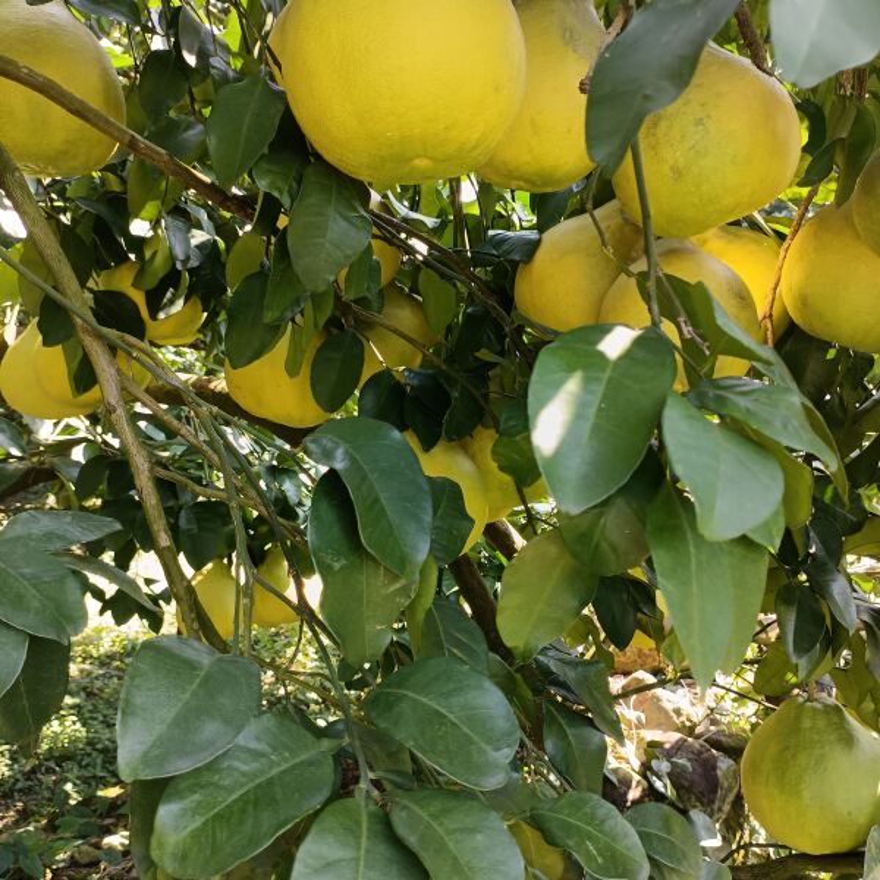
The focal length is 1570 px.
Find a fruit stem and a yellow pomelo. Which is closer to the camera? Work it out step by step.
Fruit stem: at (647, 232), depth ≈ 96.5 cm
Yellow pomelo: at (715, 148), depth ≈ 113.9 cm
Depths: 96.5 < 113.9
Closer to the camera: fruit stem
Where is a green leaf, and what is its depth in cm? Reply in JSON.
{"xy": [706, 585], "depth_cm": 85.5}
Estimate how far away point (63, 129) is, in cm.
132.0
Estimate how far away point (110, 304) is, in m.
1.663
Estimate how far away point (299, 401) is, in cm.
159.7
